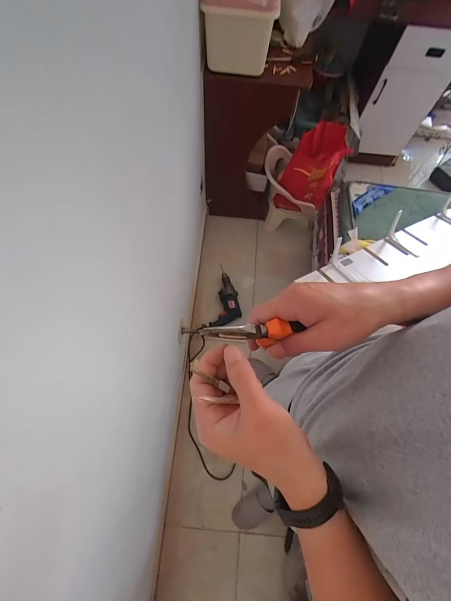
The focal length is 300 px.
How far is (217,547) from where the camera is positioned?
122.8cm

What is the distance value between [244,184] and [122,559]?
1987 millimetres

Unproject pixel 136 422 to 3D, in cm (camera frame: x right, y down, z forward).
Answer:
(-43.2, 58.8, 146.9)

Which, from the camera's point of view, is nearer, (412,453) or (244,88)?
(412,453)

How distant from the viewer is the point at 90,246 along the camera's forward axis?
170.6 cm

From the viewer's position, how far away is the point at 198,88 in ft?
4.27

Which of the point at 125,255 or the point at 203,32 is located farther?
the point at 125,255

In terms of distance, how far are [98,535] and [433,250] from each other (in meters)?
1.64

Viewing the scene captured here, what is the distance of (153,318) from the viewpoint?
1798 mm

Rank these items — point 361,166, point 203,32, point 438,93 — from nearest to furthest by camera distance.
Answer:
point 203,32 < point 438,93 < point 361,166

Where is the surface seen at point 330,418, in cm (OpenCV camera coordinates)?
(11.9, 13.4, 34.5)

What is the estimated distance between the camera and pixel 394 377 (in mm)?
285

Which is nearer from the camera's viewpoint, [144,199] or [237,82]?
[237,82]

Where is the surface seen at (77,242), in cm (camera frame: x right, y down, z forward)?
(-82.6, -32.3, 169.9)

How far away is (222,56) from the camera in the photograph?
3.657ft

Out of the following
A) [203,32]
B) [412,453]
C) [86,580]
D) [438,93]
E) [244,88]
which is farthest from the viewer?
[438,93]

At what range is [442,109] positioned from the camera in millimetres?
1665

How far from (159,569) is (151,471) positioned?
13.11 inches

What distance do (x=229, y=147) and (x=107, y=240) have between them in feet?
2.80

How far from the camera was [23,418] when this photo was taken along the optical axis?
1.25m

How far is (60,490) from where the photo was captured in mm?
1120

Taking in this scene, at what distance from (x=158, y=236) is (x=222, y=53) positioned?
36.72 inches

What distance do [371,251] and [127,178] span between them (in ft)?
4.29
